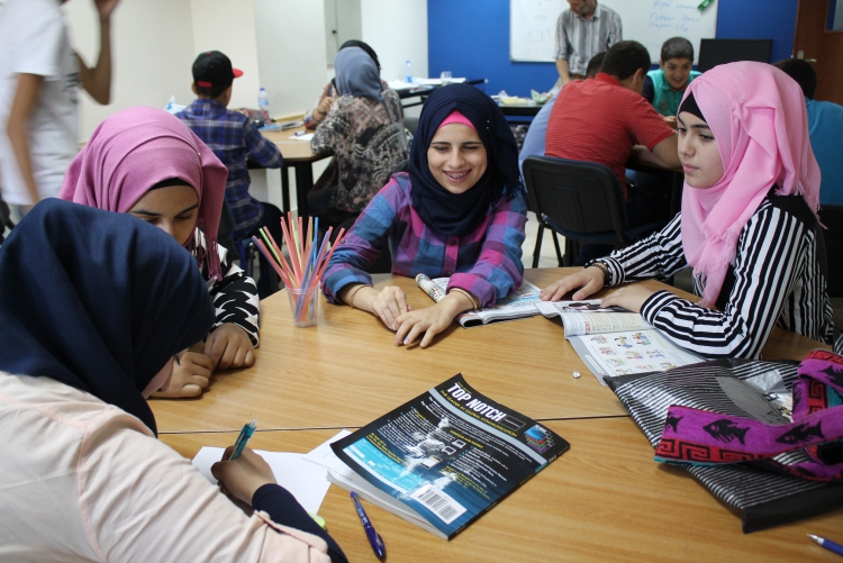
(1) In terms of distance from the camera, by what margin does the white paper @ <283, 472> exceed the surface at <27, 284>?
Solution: 0.24 m.
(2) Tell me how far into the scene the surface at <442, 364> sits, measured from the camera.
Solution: 1.61 m.
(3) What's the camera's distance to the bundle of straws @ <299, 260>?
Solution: 1.72 m.
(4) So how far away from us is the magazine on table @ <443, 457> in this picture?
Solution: 1.34 m.
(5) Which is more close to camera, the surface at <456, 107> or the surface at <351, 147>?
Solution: The surface at <456, 107>.
